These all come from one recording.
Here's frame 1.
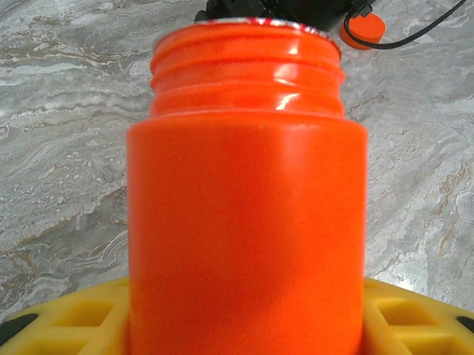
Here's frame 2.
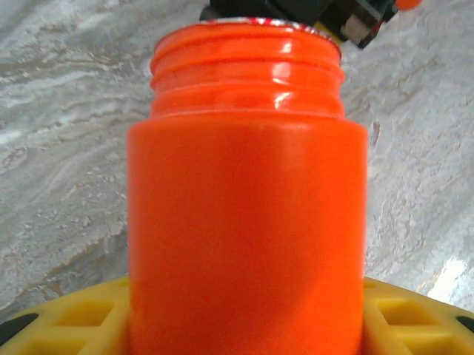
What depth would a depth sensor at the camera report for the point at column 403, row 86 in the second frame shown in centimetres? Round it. 26 centimeters
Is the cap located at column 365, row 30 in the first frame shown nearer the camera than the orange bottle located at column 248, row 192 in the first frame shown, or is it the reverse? the orange bottle
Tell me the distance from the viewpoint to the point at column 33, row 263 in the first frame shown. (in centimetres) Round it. 21 centimeters
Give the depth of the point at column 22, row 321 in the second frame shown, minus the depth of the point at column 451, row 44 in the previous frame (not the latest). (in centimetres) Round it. -32 centimeters
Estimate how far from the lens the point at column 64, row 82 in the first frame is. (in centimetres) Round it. 29 centimeters
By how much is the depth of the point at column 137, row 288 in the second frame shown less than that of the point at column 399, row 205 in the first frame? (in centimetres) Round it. 21 centimeters
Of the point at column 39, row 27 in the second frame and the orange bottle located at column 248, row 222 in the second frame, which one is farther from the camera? the point at column 39, row 27 in the second frame
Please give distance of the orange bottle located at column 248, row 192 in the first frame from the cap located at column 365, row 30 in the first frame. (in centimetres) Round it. 38 centimeters
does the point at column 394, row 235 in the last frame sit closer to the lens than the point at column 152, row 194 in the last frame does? no
